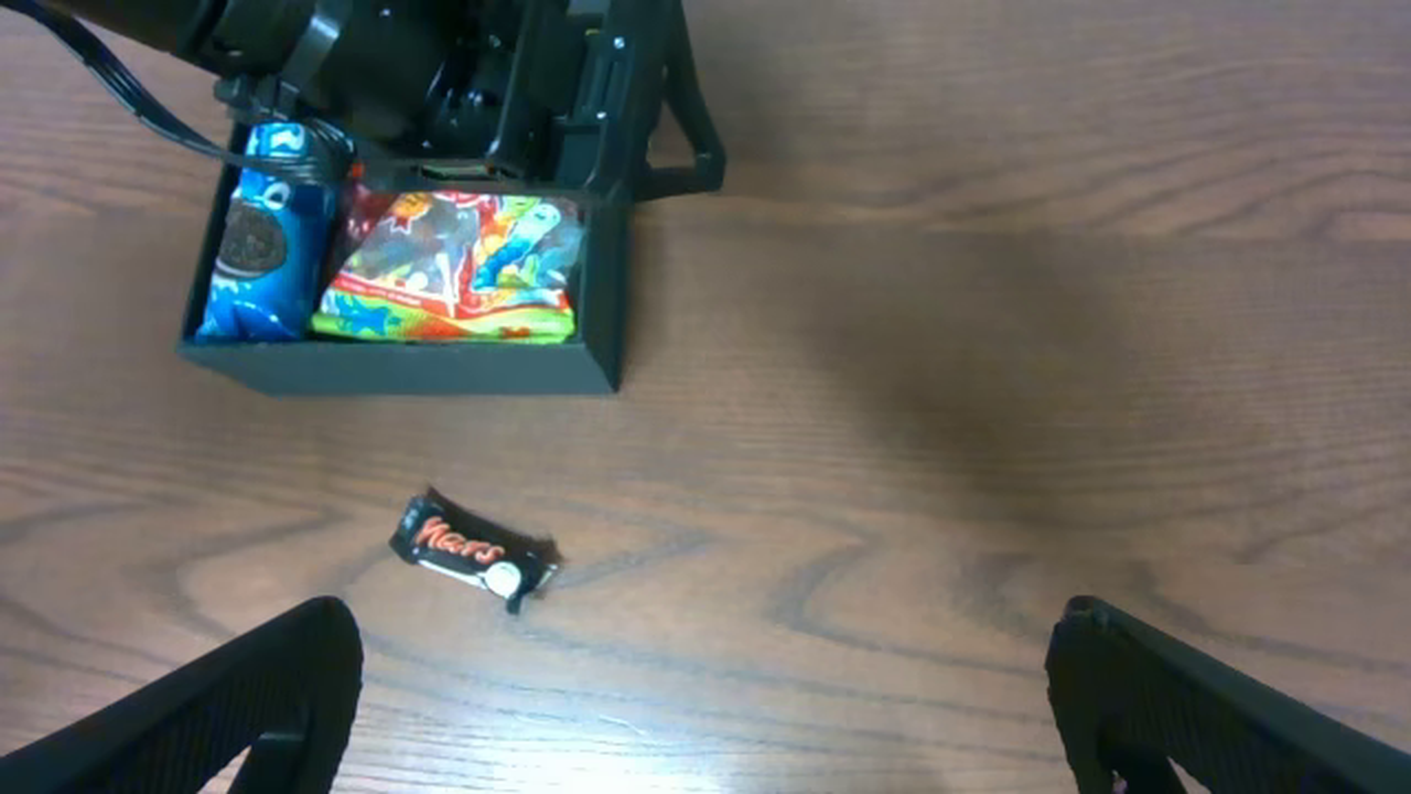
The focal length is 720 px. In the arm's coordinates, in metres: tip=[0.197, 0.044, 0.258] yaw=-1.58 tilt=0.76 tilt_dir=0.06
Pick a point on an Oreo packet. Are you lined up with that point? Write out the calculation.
Oreo packet: pixel (448, 541)
Going straight down, the gripper lands at: (741, 646)
Error right in the picture ≈ -0.144 m
Error up in the picture ≈ 0.049 m
Picture right, in the arm's axes = (cos(yaw), sin(yaw)) = (cos(-1.58), sin(-1.58)) = (-0.009, -1.000)
Picture up, in the arm's axes = (-sin(yaw), cos(yaw)) = (1.000, -0.009)
Move = error right · picture right + error up · picture up = -0.144 · (-0.009, -1.000) + 0.049 · (1.000, -0.009) = (0.050, 0.144) m
New position = tip + move = (0.197, 0.044) + (0.050, 0.144) = (0.247, 0.188) m
Distance to move = √(0.050² + 0.144²) = 0.152 m
Lined up (within 0.02 m)? 0.152 ≥ 0.02, so no
